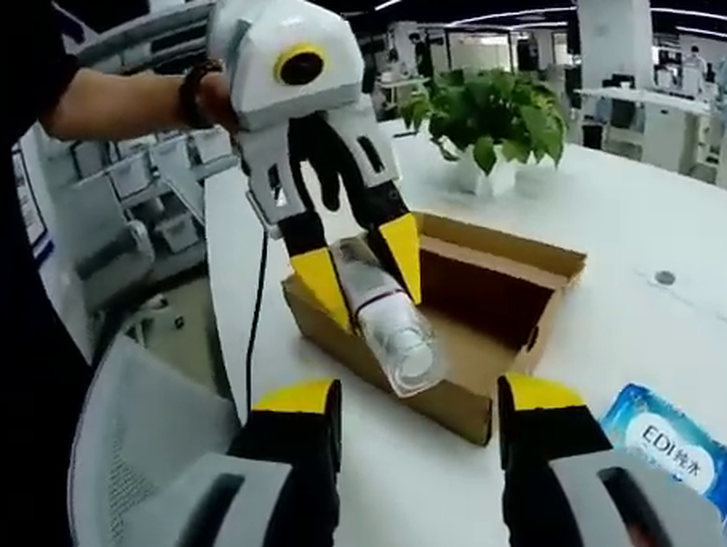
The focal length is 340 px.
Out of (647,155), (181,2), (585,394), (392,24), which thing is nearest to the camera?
(585,394)

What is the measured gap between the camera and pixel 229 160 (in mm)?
2079

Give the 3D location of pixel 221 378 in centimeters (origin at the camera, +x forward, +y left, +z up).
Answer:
(145.7, 68.6, -50.5)

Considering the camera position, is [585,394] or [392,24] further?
[392,24]

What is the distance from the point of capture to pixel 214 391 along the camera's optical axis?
1393 millimetres

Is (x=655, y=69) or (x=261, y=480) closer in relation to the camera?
(x=261, y=480)

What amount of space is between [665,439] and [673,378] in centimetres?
11.6

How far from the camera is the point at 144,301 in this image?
203.5 centimetres

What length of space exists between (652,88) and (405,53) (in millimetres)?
4397

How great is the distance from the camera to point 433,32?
196.99 inches

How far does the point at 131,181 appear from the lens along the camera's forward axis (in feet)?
6.11

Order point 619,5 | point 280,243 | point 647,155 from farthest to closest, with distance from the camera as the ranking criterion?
point 619,5 → point 647,155 → point 280,243

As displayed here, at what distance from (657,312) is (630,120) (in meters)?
4.29

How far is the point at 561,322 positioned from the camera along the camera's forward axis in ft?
1.24

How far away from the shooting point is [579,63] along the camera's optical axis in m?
3.60

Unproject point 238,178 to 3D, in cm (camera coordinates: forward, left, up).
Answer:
(133.0, 54.1, 38.4)

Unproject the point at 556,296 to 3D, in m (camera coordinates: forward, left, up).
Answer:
(0.302, -0.193, -0.028)

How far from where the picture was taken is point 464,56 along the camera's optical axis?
5.06m

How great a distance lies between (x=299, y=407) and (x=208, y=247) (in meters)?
0.80

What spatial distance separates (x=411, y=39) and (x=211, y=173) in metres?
5.16

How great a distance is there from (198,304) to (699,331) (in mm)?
2298

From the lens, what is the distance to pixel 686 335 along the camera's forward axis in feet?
0.92

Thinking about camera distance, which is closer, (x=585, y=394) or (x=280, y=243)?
(x=585, y=394)
